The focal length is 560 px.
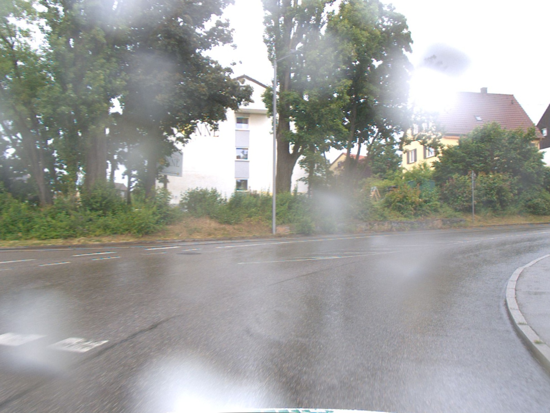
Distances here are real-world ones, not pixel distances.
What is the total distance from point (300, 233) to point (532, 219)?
54.2 ft

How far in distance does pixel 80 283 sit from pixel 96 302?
2.28m

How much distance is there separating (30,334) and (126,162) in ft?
84.2

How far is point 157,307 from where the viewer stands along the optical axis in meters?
7.91

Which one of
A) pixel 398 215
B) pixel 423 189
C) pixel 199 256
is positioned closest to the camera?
pixel 199 256

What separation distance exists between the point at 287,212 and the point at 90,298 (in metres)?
19.5

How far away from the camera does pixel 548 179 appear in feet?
124

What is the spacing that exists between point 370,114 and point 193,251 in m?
22.7

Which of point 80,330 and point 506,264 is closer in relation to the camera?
point 80,330

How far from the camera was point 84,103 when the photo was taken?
21805 millimetres

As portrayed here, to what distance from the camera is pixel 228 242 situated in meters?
22.3

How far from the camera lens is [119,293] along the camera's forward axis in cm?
916

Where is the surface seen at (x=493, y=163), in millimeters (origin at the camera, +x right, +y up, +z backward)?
(14744, 2740, -37886)

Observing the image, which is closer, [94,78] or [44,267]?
[44,267]

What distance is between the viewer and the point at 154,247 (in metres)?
19.3

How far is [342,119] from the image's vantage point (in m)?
33.7

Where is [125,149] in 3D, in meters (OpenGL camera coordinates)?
(-8.27, 3.00, -30.55)

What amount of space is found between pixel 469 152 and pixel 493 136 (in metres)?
2.07

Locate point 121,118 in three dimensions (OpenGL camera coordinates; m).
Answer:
(-7.11, 3.88, -25.51)

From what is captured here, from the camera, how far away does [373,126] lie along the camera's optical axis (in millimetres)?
39518

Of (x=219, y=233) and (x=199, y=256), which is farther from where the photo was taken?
(x=219, y=233)

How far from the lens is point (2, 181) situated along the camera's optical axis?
33.1m

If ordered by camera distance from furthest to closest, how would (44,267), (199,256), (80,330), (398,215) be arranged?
(398,215)
(199,256)
(44,267)
(80,330)
